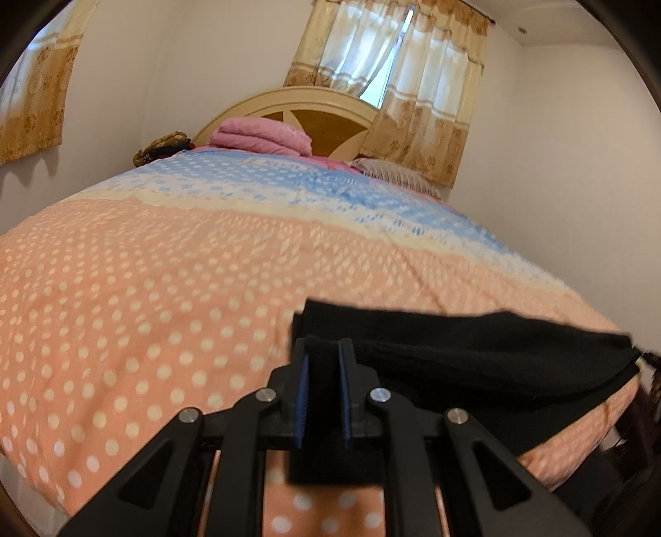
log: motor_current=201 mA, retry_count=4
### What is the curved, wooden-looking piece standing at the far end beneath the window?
A headboard

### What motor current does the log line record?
201 mA

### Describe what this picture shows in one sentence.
A two-jawed black gripper reaches toward a dark cloth lying on a bed with a polka-dot cover, in a pale-walled room with patterned curtains.

### Of the two, the spot at pixel 221,115 and the spot at pixel 438,418, which one is farther back?
The spot at pixel 221,115

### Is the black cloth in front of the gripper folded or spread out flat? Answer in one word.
Folded

